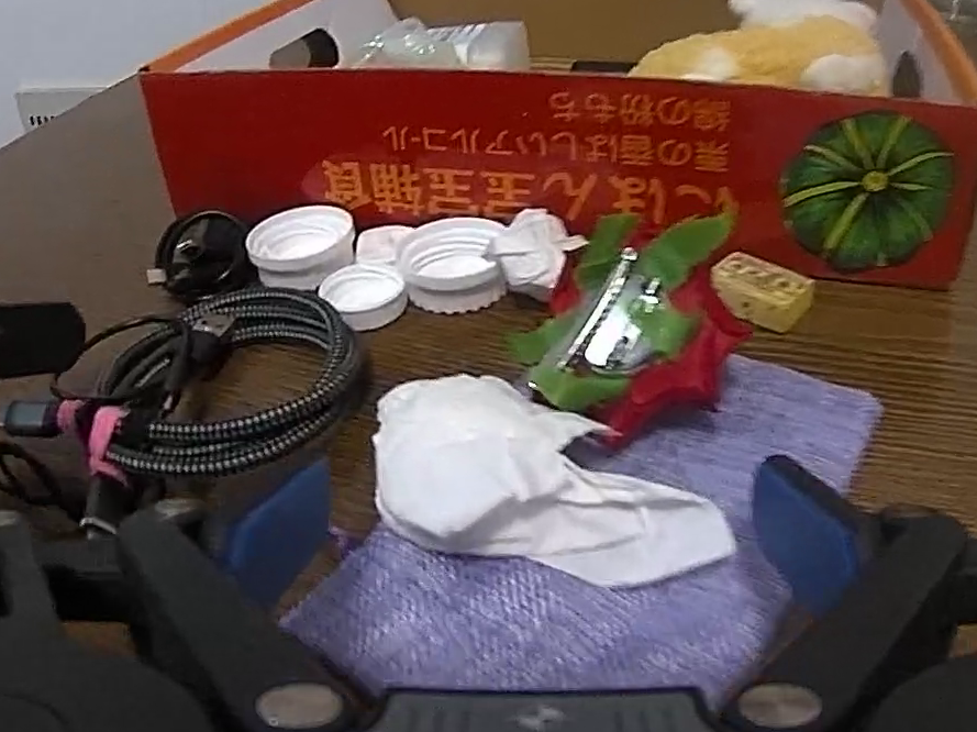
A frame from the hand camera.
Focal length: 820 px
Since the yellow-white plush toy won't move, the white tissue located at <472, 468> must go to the right in the image to meet it.
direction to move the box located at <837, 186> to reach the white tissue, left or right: left
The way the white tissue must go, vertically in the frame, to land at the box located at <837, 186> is up.
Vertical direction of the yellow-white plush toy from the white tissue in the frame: up
